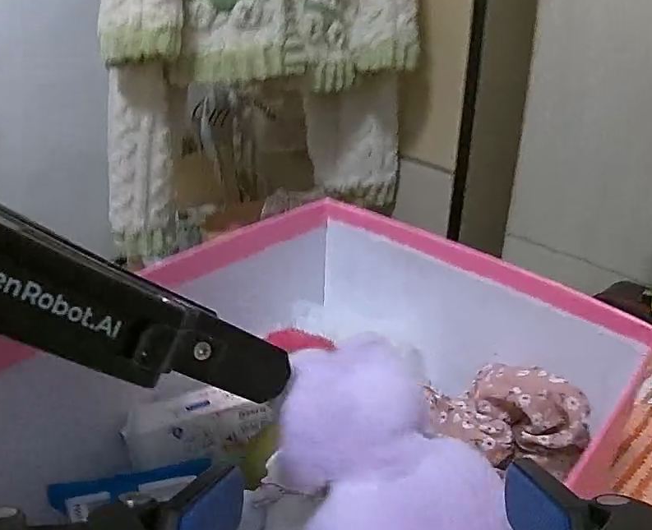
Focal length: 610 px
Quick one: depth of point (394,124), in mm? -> around 1202 mm
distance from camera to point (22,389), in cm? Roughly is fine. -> around 24 cm
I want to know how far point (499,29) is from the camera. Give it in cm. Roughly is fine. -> around 106 cm
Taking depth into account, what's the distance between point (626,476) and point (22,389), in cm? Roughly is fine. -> around 32 cm
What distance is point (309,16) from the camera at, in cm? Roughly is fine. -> around 96 cm
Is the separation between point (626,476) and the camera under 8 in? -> nope
